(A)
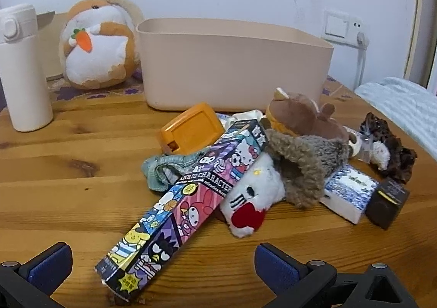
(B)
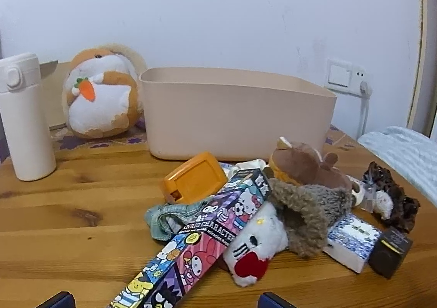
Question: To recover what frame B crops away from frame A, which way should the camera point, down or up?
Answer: Down.

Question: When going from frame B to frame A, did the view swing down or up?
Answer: Down.

